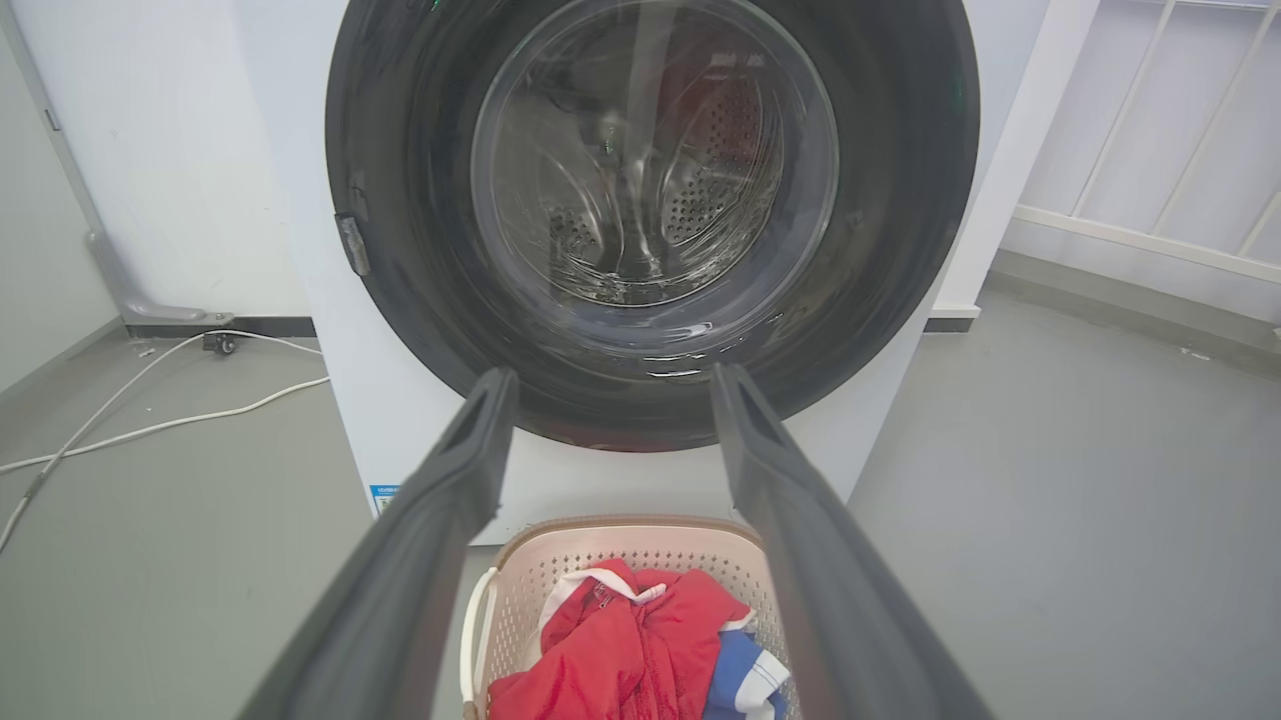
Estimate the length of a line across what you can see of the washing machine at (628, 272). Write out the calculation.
Actual size ≈ 54.2 cm
Edges: (300, 272), (940, 272)
Size in pixels = 940 - 300 = 640 px
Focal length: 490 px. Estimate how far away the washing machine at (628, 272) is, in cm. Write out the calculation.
Distance = focal length · actual size / size in pixels = 490 · 54.2 / 640 = 41.5 cm
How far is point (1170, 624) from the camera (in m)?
0.604
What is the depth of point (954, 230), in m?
0.388
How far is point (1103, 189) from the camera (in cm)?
147.1
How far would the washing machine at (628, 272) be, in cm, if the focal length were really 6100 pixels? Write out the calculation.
Distance = focal length · actual size / size in pixels = 6100 · 54.2 / 640 = 516.6 cm
